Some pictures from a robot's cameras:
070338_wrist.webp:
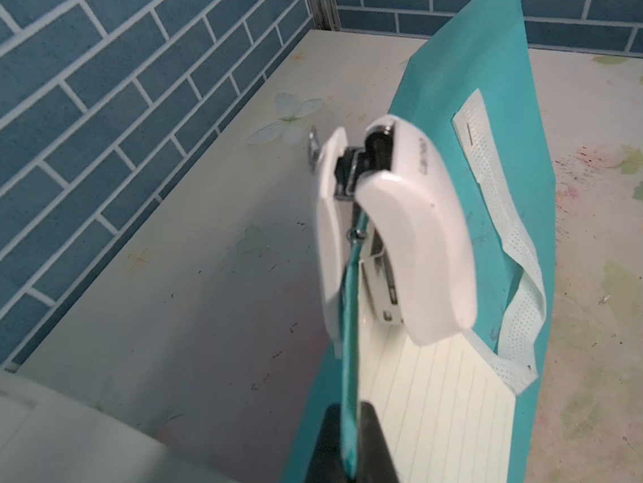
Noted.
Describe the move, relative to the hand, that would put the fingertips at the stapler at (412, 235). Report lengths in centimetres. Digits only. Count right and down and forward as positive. (1.6, -3.6, 1.9)
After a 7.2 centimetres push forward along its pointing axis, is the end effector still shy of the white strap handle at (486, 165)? Yes.
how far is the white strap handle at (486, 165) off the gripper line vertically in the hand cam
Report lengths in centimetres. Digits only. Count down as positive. -1.0
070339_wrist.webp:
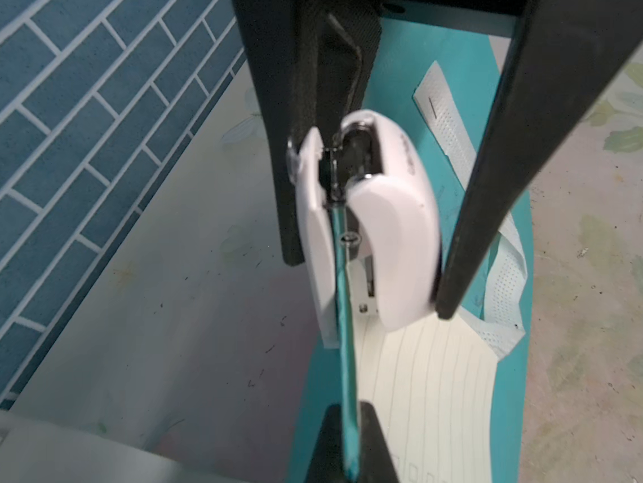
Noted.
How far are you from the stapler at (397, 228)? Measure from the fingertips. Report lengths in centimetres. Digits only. 4.5
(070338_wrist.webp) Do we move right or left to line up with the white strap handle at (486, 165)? right
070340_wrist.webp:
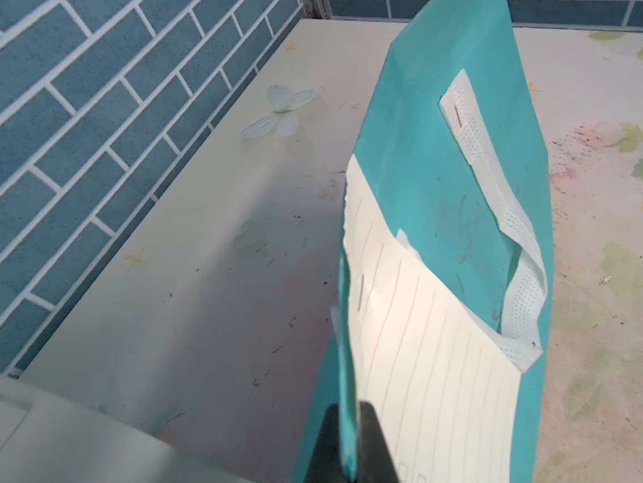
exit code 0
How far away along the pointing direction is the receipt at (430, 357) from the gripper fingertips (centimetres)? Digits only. 3.1
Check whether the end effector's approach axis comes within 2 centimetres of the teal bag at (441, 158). No.
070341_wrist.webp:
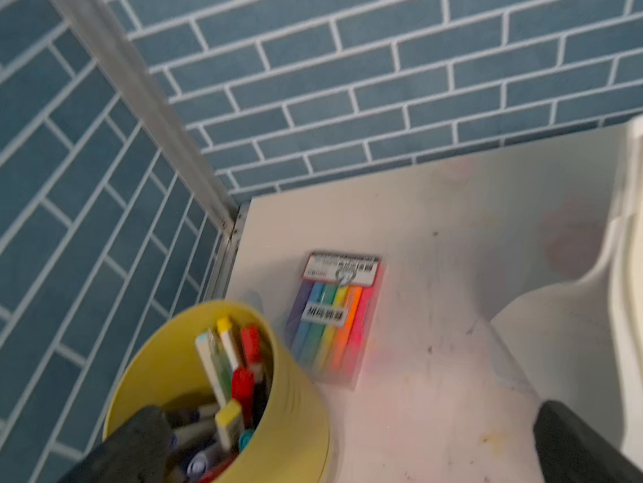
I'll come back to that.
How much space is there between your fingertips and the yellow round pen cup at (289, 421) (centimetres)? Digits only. 18.0
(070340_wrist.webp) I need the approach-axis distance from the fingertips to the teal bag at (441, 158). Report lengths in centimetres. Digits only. 9.9
